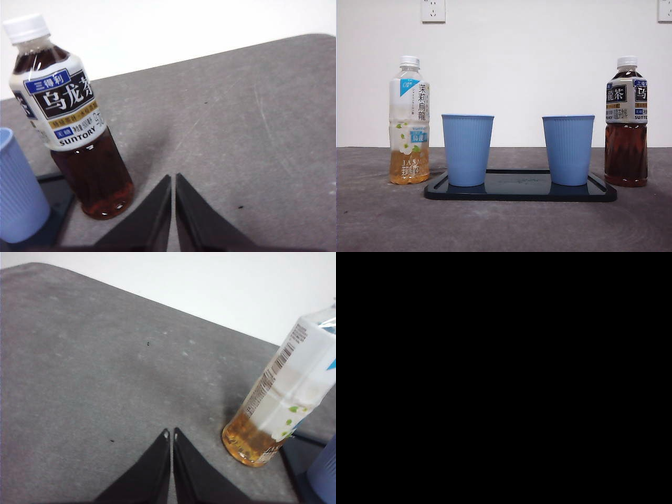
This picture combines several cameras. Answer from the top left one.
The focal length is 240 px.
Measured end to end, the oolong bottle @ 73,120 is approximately 8.3 in.
